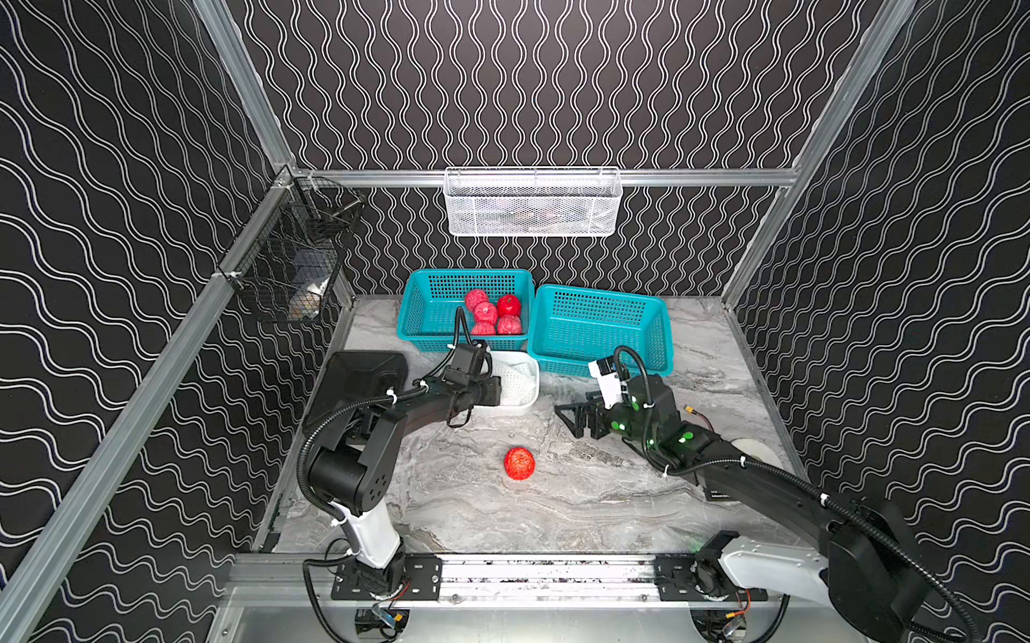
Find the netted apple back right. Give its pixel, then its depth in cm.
(474, 298), 113.7 cm
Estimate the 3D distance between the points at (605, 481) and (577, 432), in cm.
22.3
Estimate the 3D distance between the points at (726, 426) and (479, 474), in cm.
59.7
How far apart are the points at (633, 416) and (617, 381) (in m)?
0.079
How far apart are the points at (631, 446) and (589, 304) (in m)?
0.502
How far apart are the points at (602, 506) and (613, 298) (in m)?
0.536
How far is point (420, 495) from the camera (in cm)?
86.3
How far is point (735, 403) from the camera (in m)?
1.003
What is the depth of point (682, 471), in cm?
59.9
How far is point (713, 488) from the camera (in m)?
0.571
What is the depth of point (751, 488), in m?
0.517
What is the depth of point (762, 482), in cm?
51.4
